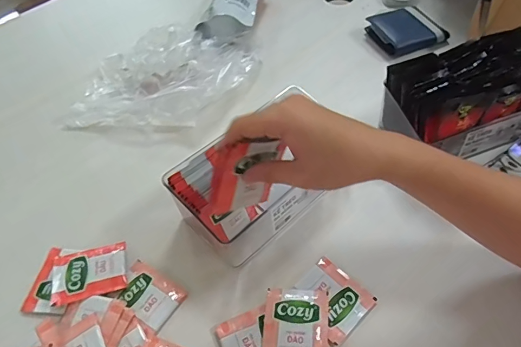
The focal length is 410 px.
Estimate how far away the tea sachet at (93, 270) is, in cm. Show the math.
Edge pixels: (51, 283), (126, 264)
True span ~ 8.6 cm
Apparent span = sqrt((126 - 51)**2 + (283 - 264)**2) = 77 px
Depth = focal length * true span / apparent span = 410 * 8.6 / 77 = 45.8 cm
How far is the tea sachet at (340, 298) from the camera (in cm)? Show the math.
Edge pixels: (302, 277), (357, 326)
True span ~ 7.8 cm
Apparent span = sqrt((357 - 302)**2 + (326 - 277)**2) = 74 px
Depth = focal length * true span / apparent span = 410 * 7.8 / 74 = 43.2 cm
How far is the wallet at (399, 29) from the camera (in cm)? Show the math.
Edge pixels: (366, 19), (440, 42)
True span ~ 13.2 cm
Apparent span = sqrt((440 - 366)**2 + (42 - 19)**2) = 77 px
Depth = focal length * true span / apparent span = 410 * 13.2 / 77 = 70.3 cm
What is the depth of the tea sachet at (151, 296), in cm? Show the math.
Edge pixels: (130, 267), (178, 307)
True span ~ 6.8 cm
Apparent span = sqrt((178 - 130)**2 + (307 - 267)**2) = 62 px
Depth = focal length * true span / apparent span = 410 * 6.8 / 62 = 45.0 cm
